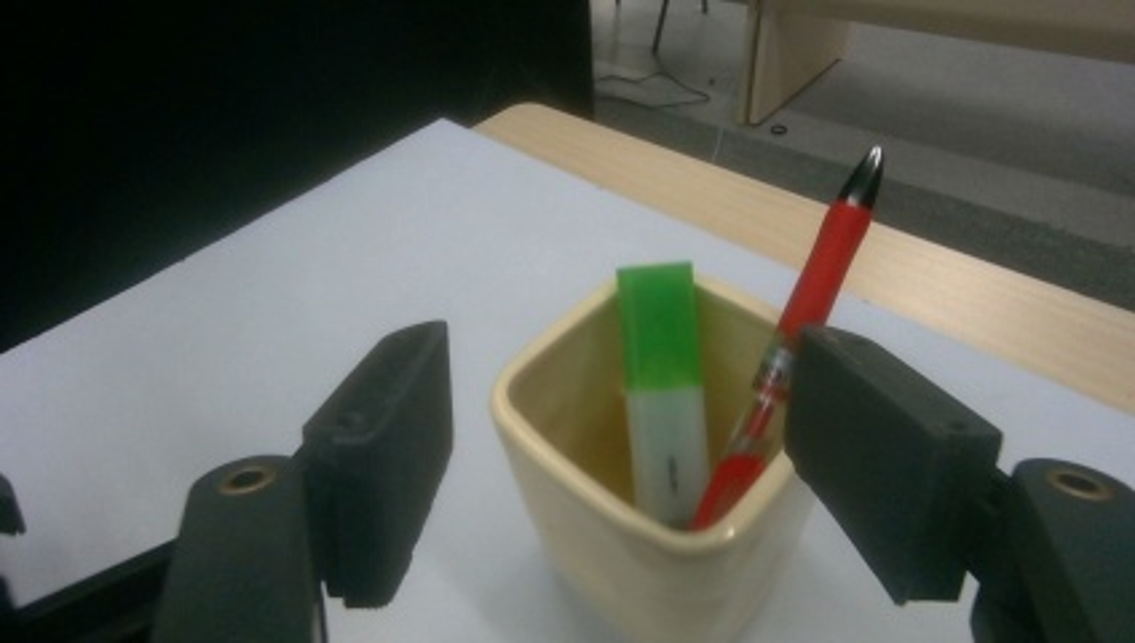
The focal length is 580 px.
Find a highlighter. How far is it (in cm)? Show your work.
Position in the image: (657, 288)
Endpoints: (628, 398), (703, 393)
Span in pixels = sqrt((703 - 628)^2 + (398 - 393)^2) = 75 px
True span ≈ 2.4 cm
Depth = focal length * true span / span in pixels = 580 * 2.4 / 75 = 18.6 cm
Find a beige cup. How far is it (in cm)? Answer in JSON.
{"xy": [678, 582], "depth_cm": 14.6}
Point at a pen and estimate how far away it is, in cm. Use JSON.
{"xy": [740, 470], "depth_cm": 16.8}
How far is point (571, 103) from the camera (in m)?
1.375
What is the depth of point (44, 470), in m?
0.308
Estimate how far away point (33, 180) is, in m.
0.643
